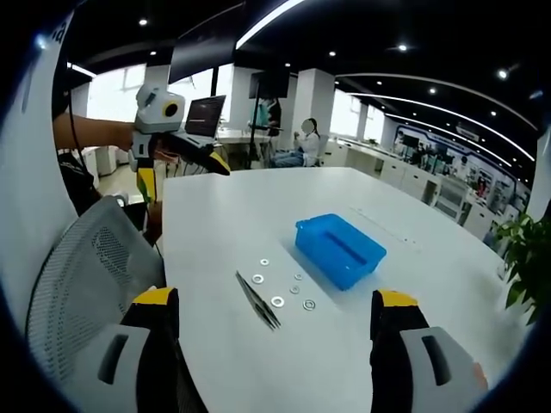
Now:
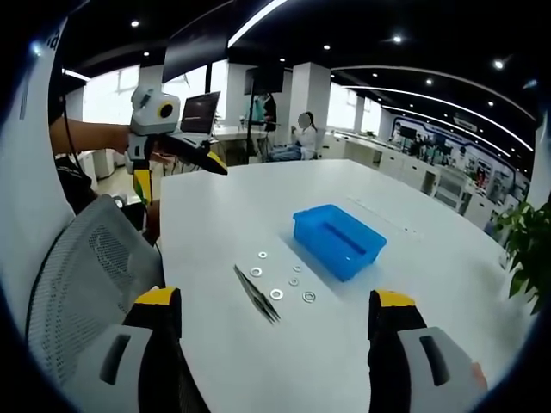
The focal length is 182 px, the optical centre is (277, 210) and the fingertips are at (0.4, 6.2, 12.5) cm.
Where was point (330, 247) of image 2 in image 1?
[331, 256]
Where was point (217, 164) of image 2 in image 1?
[219, 165]
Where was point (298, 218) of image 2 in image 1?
[300, 227]
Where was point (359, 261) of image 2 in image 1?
[359, 271]
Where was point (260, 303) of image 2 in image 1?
[261, 309]
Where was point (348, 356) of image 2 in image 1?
[347, 363]
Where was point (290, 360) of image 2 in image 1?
[289, 366]
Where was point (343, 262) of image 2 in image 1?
[344, 272]
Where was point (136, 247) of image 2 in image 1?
[136, 248]
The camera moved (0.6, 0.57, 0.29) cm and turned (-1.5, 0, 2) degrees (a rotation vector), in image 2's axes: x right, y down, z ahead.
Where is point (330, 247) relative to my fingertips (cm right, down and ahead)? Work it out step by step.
Match in image 1: (331, 256)
Lens distortion: small
With the camera's turn undone = (331, 256) rotated by (1.5, 0, -2) degrees = (332, 249)
Disparity in x = 332 - 330 = 2 px, too small to triangulate
Estimated depth ≈ 29.6 cm
Right of the camera ≈ 9.0 cm
Down from the camera ≈ 6.3 cm
Offset = (right, down, depth) - fingertips = (9.0, 6.3, 29.6) - (0.4, 6.2, 12.5) = (8.6, 0.1, 17.1) cm
If I closed now, would that point be between the fingertips? no
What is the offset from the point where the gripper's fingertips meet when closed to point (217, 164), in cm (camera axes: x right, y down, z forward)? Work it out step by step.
Match in image 1: (219, 165)
Lens distortion: small
With the camera's turn undone = (219, 165) rotated by (1.5, 0, -2) degrees = (217, 162)
Disparity in y = 162 - 164 = -2 px, too small to triangulate
Estimated depth ≈ 27.5 cm
Right of the camera ≈ -9.6 cm
Down from the camera ≈ -7.3 cm
Offset = (right, down, depth) - fingertips = (-9.6, -7.3, 27.5) - (0.4, 6.2, 12.5) = (-10.0, -13.5, 15.0) cm
If I closed now, would that point be between the fingertips? no
